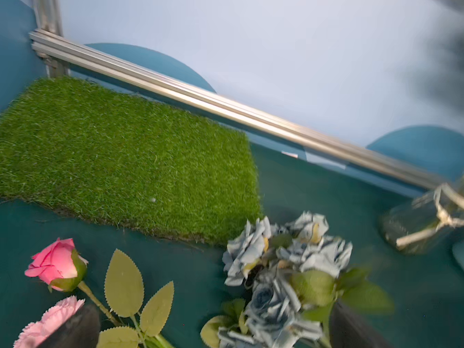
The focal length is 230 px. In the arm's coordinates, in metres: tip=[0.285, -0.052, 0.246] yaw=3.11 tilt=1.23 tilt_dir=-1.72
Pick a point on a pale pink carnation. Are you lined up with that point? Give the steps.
Pale pink carnation: pixel (44, 327)
Where the gripper would land if it went straight down: below the image
Error right in the image ≈ -0.107 m
Error up in the image ≈ 0.020 m
Image right, in the arm's axes = (cos(yaw), sin(yaw)) = (cos(3.11), sin(3.11)) = (-1.000, 0.032)
Image up, in the arm's axes = (-sin(yaw), cos(yaw)) = (-0.032, -1.000)
Move = error right * image right + error up * image up = -0.107 * (-1.000, 0.032) + 0.020 * (-0.032, -1.000) = (0.106, -0.023) m
Goal = tip + move = (0.285, -0.052) + (0.106, -0.023) = (0.391, -0.075) m
Length of the move = sqrt(0.106^2 + (-0.023)^2) = 0.108 m
Lined up (within 0.02 m)? 0.108 >= 0.02, so no
